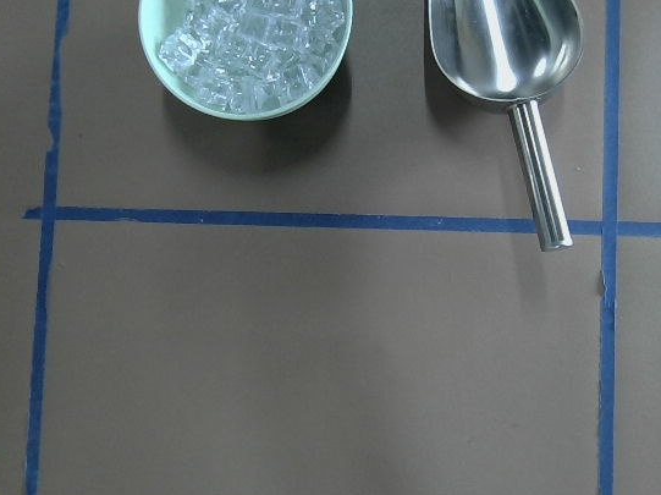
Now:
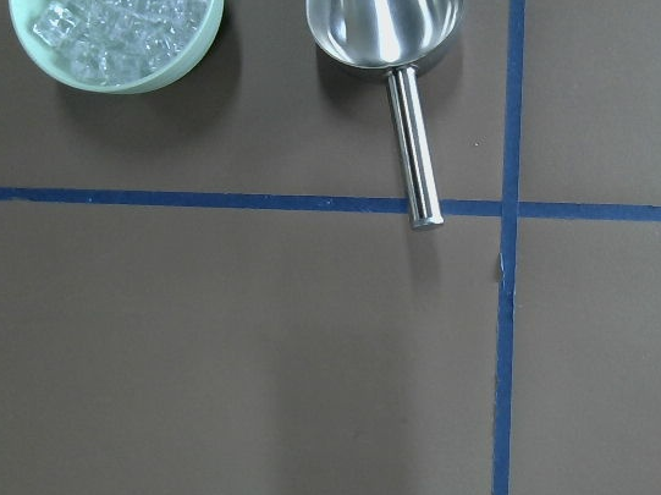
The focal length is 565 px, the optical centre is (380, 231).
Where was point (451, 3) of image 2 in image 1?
[566, 40]
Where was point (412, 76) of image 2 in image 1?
[536, 109]
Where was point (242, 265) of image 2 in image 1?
[357, 283]
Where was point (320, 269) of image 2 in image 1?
[433, 286]
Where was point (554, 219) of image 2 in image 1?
[649, 237]
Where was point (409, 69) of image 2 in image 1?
[533, 102]
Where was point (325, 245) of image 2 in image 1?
[437, 262]
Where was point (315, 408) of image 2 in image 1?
[431, 417]
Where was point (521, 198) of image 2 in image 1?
[619, 218]
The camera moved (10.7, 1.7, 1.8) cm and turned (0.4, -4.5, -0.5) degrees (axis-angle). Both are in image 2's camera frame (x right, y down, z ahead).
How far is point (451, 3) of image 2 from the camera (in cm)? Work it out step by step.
In image 1: (566, 40)
Lens distortion: small
Without the rotation = (566, 40) rotated by (-0.4, 4.5, 0.5) degrees = (618, 41)
Parallax in x = 618 - 451 = 167 px
Pixels from centre = 618 - 380 = 238 px
Depth = (focal length × move right - pixels from centre × move ahead) / parallax = (565 × 10.7 - 238 × 1.8) / 167 = (6045.5 - 428.4) / 167 = 5617.1 / 167 = 33.6 cm
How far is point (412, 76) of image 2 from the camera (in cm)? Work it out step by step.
In image 1: (536, 109)
Lens distortion: small
Without the rotation = (536, 109) rotated by (-0.4, 4.5, 0.5) degrees = (586, 112)
Parallax in x = 586 - 412 = 174 px
Pixels from centre = 586 - 380 = 206 px
Depth = (focal length × move right - pixels from centre × move ahead) / parallax = (565 × 10.7 - 206 × 1.8) / 174 = (6045.5 - 370.8) / 174 = 5674.7 / 174 = 32.6 cm
